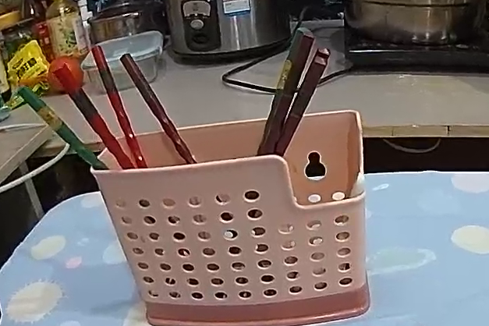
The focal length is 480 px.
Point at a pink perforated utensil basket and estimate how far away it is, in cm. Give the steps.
Position in the image: (238, 238)
Endpoints: (119, 238), (364, 213)
Size in the image = sqrt((364 - 119)^2 + (238 - 213)^2) = 246 px
Real size ≈ 17.8 cm
Depth = focal length * real size / size in the image = 480 * 17.8 / 246 = 34.7 cm
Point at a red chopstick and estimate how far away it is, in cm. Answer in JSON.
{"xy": [147, 86], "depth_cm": 32.6}
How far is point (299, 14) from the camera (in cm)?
111.3
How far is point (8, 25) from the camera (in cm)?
90.8
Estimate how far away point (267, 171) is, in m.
0.30
